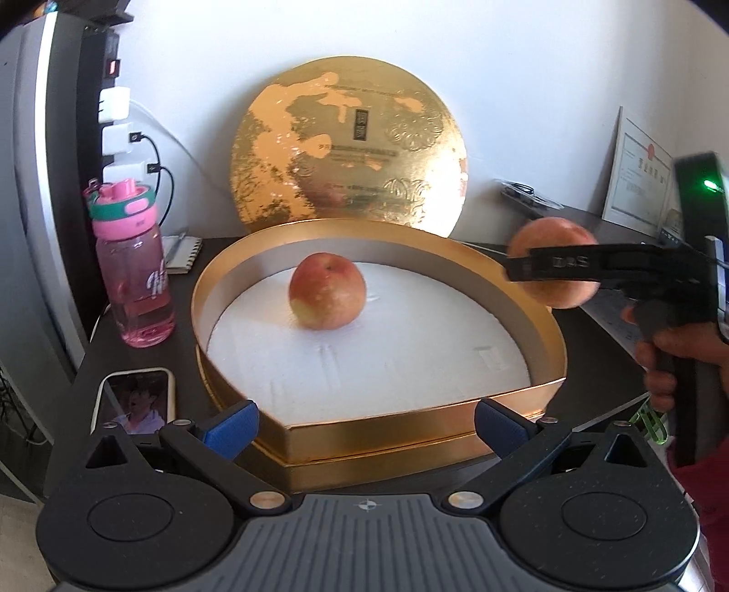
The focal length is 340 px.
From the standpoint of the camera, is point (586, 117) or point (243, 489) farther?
point (586, 117)

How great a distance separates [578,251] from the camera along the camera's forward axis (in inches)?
7.13

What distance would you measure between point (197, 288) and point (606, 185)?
98.9 centimetres

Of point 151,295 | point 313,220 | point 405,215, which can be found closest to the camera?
point 151,295

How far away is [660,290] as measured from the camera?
14.7 cm

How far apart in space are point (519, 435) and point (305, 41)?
0.582 m

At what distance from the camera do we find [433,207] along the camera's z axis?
51.3 cm

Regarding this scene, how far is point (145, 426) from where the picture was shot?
0.233 meters

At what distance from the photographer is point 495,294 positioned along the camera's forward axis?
435 mm

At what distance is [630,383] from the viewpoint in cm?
39.9

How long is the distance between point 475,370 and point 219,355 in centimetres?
26.8

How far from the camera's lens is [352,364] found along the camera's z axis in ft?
1.099

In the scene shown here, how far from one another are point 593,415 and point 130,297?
53.9cm

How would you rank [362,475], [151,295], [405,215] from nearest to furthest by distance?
[362,475], [151,295], [405,215]

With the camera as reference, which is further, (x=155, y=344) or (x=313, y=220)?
(x=313, y=220)

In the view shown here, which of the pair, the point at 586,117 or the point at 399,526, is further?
the point at 586,117

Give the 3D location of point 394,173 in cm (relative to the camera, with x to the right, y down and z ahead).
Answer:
(3.7, -22.2, 47.9)

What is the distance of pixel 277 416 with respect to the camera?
268 mm

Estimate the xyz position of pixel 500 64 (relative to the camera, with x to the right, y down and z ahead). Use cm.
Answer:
(25.3, -49.5, 48.2)

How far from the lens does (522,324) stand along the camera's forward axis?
38.9 centimetres

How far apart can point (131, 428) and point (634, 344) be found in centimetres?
74.2

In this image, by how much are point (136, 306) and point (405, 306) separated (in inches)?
12.48

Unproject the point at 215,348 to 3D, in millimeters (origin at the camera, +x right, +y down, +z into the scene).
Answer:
(-156, 29, 317)
